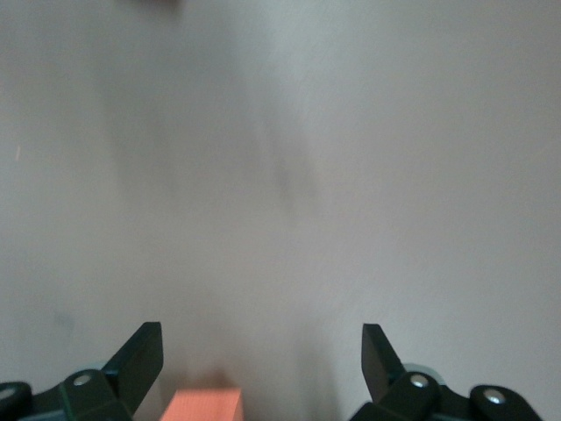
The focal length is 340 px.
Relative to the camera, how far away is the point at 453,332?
0.294 m

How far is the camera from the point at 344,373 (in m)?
0.299

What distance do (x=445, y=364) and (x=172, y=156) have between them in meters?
0.300

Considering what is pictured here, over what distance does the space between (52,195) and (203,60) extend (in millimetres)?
180

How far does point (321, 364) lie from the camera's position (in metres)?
0.299

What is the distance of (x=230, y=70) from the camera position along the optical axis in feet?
0.953

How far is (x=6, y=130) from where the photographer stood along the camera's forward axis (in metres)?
0.300

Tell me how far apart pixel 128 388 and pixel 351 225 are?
0.219 metres

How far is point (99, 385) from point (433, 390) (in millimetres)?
92

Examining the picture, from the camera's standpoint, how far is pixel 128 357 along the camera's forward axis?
11.2cm

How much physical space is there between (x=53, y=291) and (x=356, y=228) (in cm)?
27.7

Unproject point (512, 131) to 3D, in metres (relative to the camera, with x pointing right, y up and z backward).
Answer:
(0.194, 0.070, -0.285)

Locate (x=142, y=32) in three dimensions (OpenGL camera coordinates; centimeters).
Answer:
(-12.2, 15.8, -29.1)

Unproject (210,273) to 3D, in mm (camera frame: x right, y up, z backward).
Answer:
(-64, -52, -299)

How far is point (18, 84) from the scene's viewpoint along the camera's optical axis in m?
0.298

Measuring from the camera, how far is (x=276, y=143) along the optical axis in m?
0.292

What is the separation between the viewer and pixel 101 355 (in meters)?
0.307

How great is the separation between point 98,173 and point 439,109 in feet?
0.986
